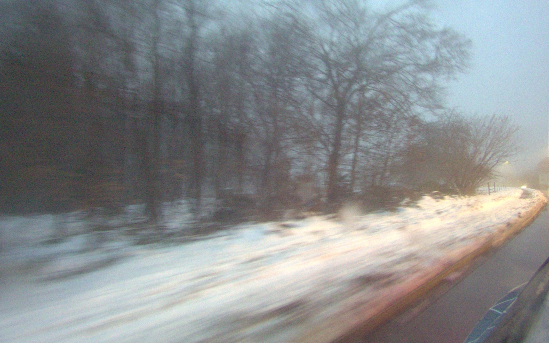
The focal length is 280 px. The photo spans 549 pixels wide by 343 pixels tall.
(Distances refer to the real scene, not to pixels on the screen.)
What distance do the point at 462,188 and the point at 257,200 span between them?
629 inches

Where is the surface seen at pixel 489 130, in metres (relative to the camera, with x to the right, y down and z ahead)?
(13.98, -2.32, 18.10)

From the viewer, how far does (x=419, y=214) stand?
336 inches

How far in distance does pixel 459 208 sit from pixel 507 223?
2293mm

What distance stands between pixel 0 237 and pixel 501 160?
23.6 m

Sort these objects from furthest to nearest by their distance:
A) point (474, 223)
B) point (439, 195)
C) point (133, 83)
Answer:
point (439, 195) > point (474, 223) > point (133, 83)

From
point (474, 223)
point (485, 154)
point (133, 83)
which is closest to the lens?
point (133, 83)

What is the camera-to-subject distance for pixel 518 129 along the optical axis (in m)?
16.4

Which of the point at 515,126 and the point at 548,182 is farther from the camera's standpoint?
the point at 548,182

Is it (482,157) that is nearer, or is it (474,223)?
(474,223)

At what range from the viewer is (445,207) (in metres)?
9.99

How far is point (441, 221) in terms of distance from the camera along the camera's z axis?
25.4 feet

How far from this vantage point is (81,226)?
12.1 m

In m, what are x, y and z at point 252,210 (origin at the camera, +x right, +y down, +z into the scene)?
(-0.45, 1.01, 7.00)

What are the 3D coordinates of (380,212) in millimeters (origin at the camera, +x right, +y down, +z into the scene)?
(3747, 1450, 9668)

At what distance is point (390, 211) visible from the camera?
9.58 m

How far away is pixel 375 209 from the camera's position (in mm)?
10561

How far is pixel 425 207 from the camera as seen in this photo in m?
9.74

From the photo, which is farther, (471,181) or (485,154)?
(471,181)

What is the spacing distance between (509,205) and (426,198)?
4.55 m

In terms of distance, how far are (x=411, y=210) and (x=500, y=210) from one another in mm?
4000

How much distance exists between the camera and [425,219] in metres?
7.49

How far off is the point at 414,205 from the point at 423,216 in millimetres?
2072
